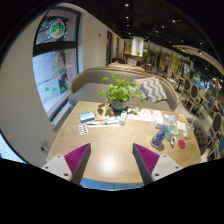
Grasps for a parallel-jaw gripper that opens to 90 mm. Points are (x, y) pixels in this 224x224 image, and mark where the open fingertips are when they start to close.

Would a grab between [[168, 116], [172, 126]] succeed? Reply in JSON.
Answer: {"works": true}

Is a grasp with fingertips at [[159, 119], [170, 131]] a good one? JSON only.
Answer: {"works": false, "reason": "misses"}

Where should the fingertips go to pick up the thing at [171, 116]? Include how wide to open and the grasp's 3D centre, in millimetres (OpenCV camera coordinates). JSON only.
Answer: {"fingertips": [[165, 118], [175, 123]], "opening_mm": 65, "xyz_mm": [296, 48, 374]}

